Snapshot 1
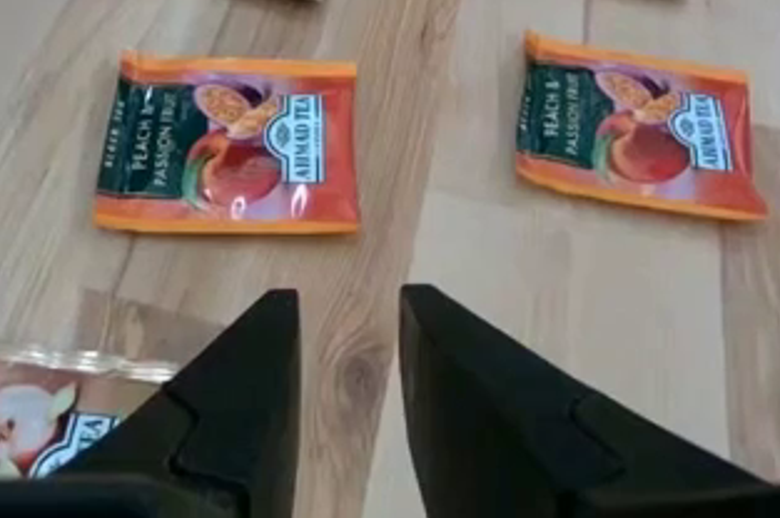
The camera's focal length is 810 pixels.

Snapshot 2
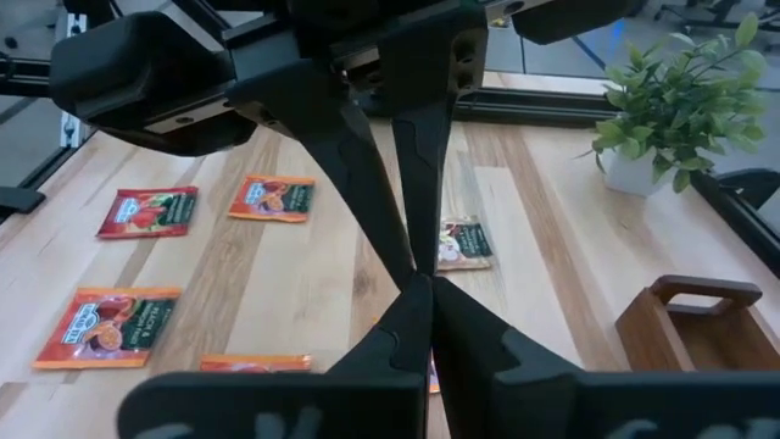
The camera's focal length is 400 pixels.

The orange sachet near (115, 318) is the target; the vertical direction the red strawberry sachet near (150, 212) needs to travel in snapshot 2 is down.
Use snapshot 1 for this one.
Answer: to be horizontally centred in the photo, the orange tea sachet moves left.
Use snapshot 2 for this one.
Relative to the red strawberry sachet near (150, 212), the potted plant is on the right in the image.
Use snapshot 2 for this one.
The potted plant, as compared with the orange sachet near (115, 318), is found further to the right in the image.
